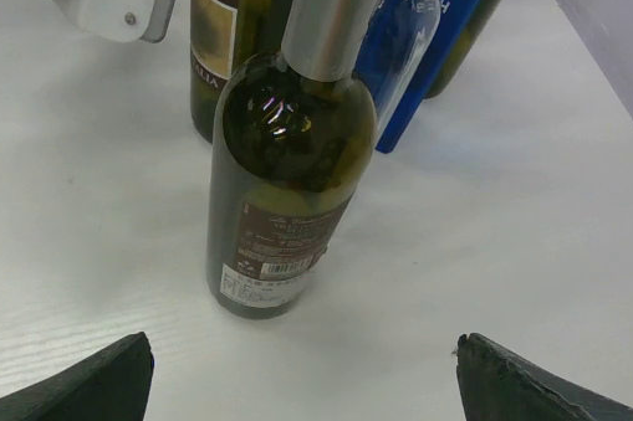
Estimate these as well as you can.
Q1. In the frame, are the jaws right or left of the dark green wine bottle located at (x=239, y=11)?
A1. Right

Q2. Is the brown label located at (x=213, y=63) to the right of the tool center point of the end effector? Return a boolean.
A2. False

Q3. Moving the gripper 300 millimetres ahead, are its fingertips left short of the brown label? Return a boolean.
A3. False

